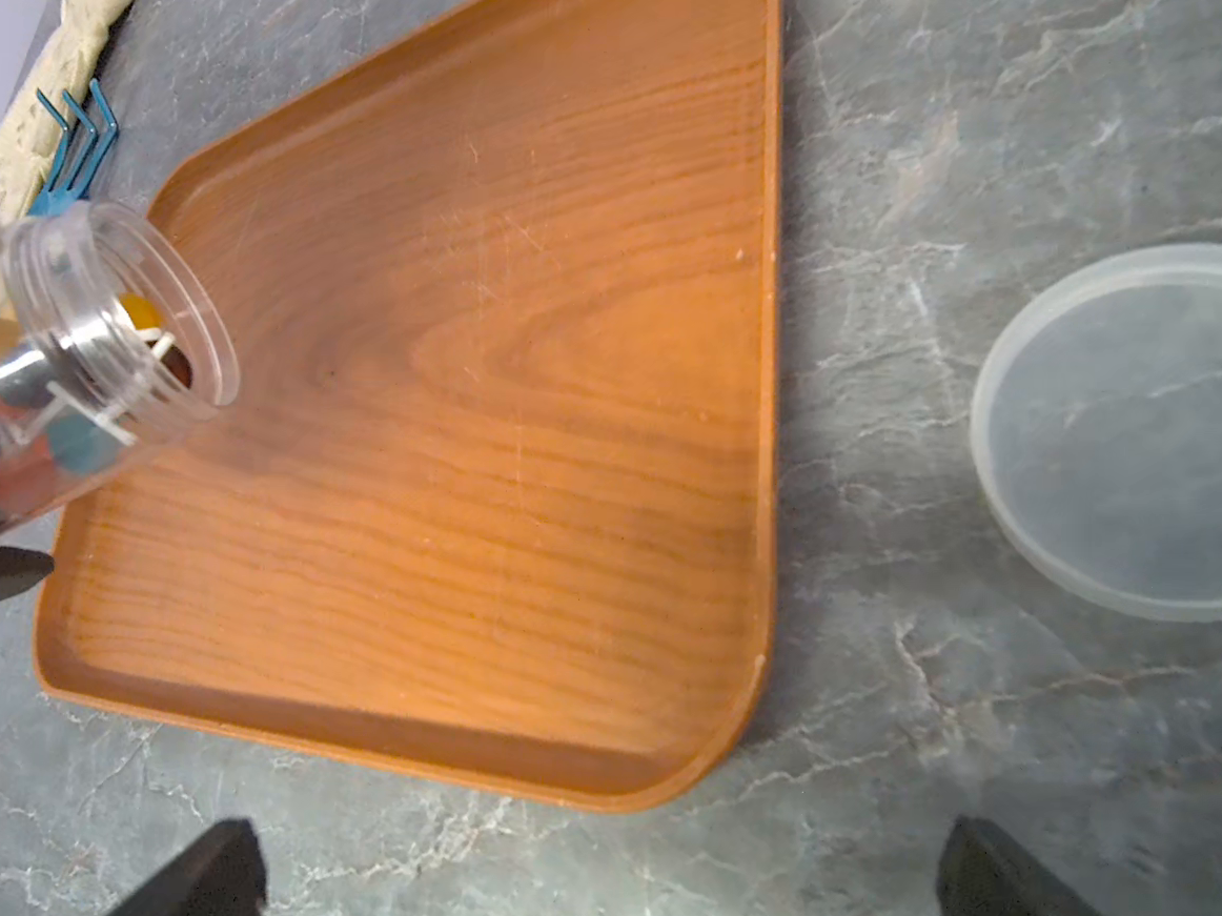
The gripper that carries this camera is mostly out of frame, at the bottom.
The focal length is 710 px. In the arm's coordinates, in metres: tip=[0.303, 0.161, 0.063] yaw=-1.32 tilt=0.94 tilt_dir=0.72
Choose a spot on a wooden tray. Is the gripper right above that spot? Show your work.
Wooden tray: pixel (509, 343)
Where the gripper would land: (742, 829)
Offset right in the image ≈ -0.060 m
Offset up in the image ≈ 0.113 m
Image right, in the arm's axes = (cos(yaw), sin(yaw)) = (cos(-1.32), sin(-1.32)) = (0.248, -0.969)
Image up, in the arm's axes = (-sin(yaw), cos(yaw)) = (0.969, 0.248)
Move = offset right × image right + offset up × image up = -0.060 × (0.248, -0.969) + 0.113 × (0.969, 0.248) = (0.095, 0.086) m
Target = tip + move = (0.303, 0.161) + (0.095, 0.086) = (0.398, 0.247) m
Length of the move = √(0.095² + 0.086²) = 0.128 m
Lined up (within 0.02 m)? 0.128 ≥ 0.02, so no
